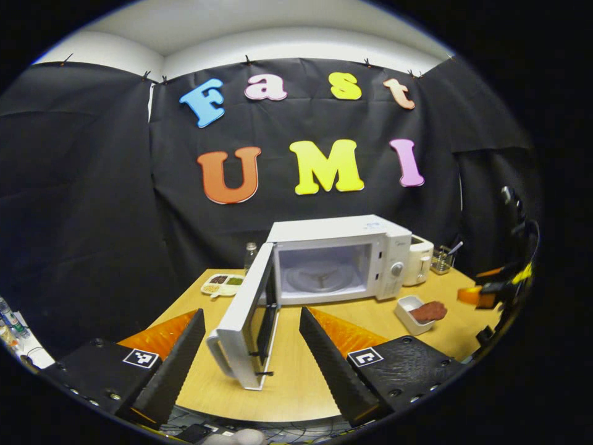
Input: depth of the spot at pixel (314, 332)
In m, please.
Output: Around 0.114 m.
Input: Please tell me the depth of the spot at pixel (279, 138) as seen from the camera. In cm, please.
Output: It's about 85.6 cm away.
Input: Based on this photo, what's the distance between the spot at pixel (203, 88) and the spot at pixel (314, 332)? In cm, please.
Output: They're about 120.1 cm apart.
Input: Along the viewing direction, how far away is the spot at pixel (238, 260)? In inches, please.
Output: The depth is 34.8 in.
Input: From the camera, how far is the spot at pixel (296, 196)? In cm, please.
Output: I'd say 89.5 cm.
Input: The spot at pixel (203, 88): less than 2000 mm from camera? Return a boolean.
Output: true
